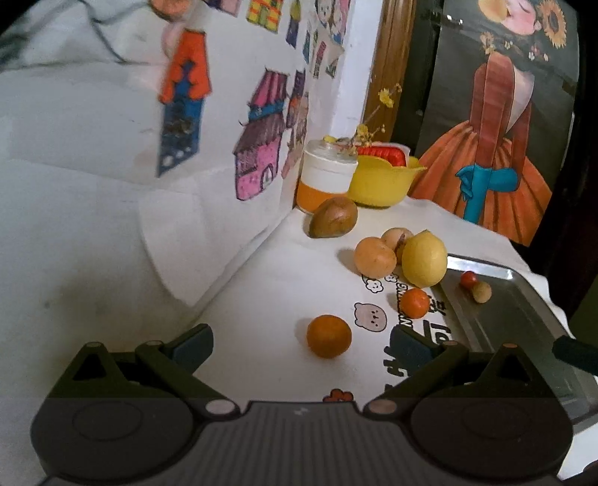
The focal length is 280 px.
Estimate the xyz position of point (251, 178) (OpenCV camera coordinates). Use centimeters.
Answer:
(-4.2, -6.9, 22.3)

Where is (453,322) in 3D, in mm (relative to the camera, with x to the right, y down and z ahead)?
(160, 66, 257)

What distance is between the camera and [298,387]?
17.1 cm

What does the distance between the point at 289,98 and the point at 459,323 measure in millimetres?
284

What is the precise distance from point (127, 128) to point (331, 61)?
43.7 cm

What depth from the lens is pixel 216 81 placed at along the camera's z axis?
13.4 cm

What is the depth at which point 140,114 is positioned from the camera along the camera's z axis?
96 mm

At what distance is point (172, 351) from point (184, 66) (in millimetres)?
134

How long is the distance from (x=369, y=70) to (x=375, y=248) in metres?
0.497

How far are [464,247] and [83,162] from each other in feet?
1.749

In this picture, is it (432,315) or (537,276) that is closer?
(432,315)

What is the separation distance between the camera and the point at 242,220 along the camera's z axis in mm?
226

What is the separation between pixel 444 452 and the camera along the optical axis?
40 mm

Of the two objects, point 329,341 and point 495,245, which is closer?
point 329,341

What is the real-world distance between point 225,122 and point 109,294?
0.414ft

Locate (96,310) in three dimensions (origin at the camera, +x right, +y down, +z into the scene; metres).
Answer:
(-0.097, 0.024, 0.104)

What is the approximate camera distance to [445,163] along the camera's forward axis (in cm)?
77.4

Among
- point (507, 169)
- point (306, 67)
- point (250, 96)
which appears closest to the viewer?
point (250, 96)

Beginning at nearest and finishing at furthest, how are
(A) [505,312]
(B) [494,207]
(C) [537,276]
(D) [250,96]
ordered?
(D) [250,96] < (A) [505,312] < (C) [537,276] < (B) [494,207]

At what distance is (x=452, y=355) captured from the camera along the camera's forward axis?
79 mm

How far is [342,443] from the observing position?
4.6 centimetres

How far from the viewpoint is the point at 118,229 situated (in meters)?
0.108

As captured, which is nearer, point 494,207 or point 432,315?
point 432,315
